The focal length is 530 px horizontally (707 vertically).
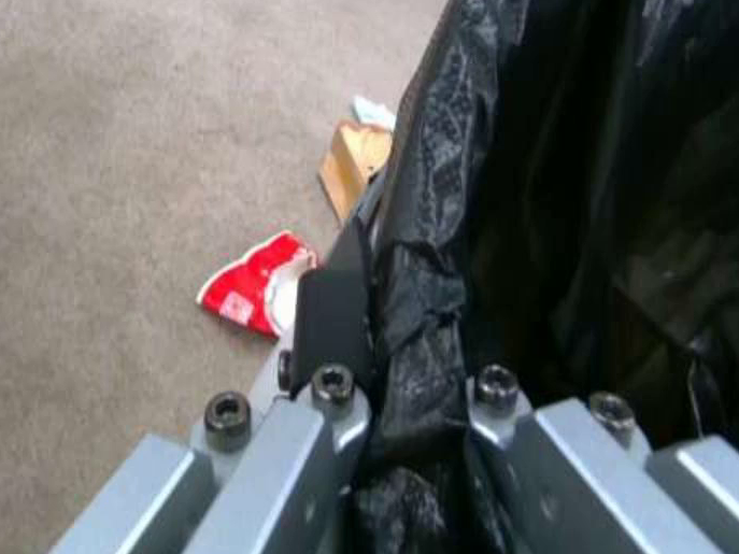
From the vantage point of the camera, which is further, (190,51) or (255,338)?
(190,51)

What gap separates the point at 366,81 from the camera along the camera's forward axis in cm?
112.6

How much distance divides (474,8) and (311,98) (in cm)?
89.3

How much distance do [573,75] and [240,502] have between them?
0.135 metres

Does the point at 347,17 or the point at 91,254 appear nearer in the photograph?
the point at 91,254

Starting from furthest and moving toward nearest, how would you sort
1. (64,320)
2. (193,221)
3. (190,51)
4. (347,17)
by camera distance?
(347,17), (190,51), (193,221), (64,320)

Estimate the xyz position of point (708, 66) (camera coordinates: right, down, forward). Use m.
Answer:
(0.099, -0.047, 0.159)

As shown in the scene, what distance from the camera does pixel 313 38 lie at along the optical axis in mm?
1147

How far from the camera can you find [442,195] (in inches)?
4.62

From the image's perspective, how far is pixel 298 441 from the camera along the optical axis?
78 millimetres

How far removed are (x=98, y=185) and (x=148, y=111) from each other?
0.535ft

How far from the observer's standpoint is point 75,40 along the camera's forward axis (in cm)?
80.6

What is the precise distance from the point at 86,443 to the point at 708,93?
1.629 ft

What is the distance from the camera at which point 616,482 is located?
0.234 ft

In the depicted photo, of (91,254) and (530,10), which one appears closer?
(530,10)

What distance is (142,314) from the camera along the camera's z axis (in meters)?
0.567

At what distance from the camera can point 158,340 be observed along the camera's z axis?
0.556m

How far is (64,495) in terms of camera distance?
0.433 m

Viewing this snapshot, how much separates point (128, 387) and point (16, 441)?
0.336 feet

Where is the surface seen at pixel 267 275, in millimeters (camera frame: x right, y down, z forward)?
(-124, -2, 628)

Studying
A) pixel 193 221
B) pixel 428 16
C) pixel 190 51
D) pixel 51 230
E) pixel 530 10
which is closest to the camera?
pixel 530 10

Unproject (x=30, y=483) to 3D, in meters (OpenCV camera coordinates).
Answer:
(-0.289, 0.132, 0.426)

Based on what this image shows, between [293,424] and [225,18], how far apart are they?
1.086 metres
